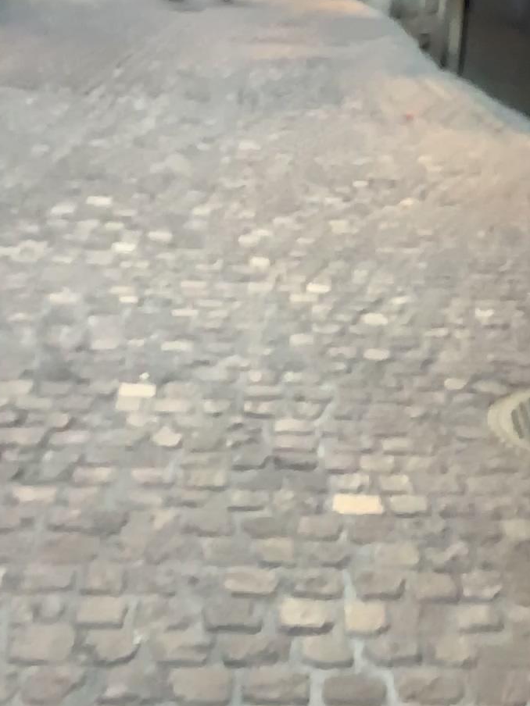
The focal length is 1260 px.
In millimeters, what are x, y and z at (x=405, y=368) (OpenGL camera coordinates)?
(387, -42, -3503)

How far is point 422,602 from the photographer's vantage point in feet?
7.65

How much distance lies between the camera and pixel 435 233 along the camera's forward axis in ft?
16.0

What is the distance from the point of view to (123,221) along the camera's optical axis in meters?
4.76

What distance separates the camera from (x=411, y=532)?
8.46 feet

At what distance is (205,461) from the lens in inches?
113

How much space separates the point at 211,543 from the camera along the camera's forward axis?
2510 millimetres

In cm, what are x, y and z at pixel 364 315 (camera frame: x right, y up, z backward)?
(31, 12, -392)

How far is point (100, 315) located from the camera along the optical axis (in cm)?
382

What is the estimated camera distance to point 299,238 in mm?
4693

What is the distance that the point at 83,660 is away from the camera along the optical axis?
2135 millimetres

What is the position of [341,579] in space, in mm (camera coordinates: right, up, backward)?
(142, -412, -2398)
